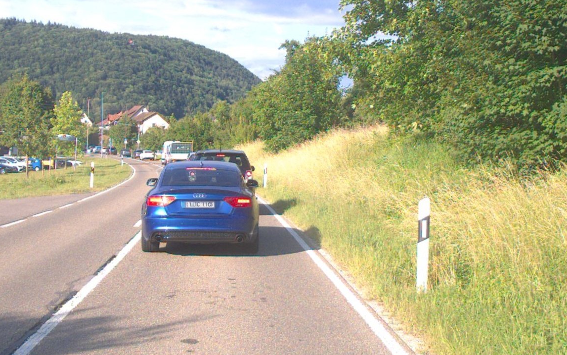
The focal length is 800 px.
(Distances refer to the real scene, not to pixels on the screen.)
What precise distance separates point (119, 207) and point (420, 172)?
848 cm

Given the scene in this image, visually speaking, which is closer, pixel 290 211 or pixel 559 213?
pixel 559 213

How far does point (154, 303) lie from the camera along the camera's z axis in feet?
26.7

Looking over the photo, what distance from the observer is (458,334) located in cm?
661

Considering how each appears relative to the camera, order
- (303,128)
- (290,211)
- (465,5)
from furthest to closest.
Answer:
(303,128) > (290,211) > (465,5)

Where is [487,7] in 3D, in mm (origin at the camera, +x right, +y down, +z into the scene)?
(4214, -3339, 16558)

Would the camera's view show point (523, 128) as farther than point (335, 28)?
No

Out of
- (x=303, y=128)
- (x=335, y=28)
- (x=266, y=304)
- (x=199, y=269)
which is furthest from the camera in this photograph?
(x=303, y=128)

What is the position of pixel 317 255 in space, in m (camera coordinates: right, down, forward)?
(0.52, 1.14, 12.43)

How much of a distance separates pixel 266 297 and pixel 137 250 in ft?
14.8

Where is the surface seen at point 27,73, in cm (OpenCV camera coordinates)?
(-1804, -699, 5544)

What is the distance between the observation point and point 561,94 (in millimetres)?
16881

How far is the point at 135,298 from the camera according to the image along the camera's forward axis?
8.40 metres

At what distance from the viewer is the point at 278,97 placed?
64.0 m

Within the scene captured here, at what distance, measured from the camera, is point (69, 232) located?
15113 mm

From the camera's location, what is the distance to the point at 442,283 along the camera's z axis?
903 cm

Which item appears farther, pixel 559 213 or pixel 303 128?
pixel 303 128

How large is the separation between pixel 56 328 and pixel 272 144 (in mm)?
57030

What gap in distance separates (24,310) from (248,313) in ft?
7.02

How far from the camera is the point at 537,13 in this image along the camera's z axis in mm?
17428

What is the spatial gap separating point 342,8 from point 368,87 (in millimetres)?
4042

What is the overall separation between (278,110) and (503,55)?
46146 millimetres

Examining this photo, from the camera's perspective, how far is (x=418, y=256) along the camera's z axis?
10020mm
